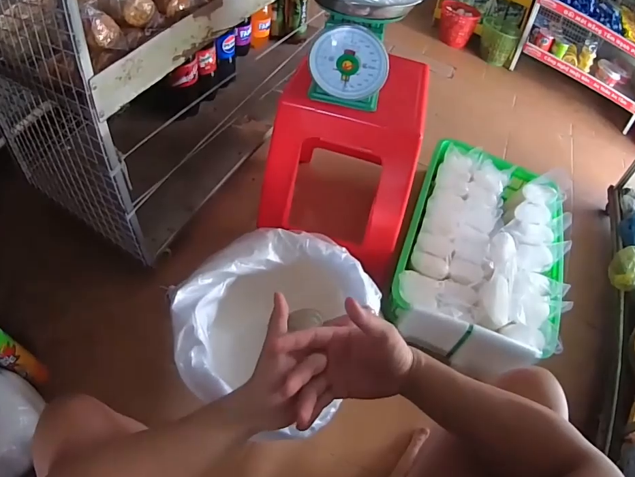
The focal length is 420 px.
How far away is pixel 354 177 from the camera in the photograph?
3.978 feet

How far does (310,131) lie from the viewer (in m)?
0.789

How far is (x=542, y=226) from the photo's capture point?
1.089 metres

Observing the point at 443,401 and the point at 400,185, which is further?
the point at 400,185

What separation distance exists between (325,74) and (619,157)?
1744 mm

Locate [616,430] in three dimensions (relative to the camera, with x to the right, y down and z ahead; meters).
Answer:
(0.738, 0.490, 0.759)

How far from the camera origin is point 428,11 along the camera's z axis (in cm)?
201.3

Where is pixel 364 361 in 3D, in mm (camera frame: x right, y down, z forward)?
(53, 136, 449)

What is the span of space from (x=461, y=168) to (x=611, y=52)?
1.512 metres

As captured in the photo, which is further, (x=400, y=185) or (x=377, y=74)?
(x=400, y=185)

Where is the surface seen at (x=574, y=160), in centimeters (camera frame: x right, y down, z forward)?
(110.8, -30.5, 153.9)

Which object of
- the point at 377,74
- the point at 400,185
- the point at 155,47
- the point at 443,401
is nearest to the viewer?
the point at 443,401

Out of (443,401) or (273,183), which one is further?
(273,183)

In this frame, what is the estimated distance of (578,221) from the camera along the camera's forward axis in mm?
1389

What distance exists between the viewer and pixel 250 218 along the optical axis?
112.8cm

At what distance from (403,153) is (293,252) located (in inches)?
10.99

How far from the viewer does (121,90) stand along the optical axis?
22.10 inches

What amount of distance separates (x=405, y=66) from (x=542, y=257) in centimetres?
60.9

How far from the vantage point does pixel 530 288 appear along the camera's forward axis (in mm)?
903

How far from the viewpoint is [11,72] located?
22.12 inches

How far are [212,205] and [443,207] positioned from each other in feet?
1.986

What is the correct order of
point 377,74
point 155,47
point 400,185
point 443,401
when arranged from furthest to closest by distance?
point 400,185 → point 377,74 → point 155,47 → point 443,401

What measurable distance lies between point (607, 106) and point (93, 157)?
244.2 centimetres
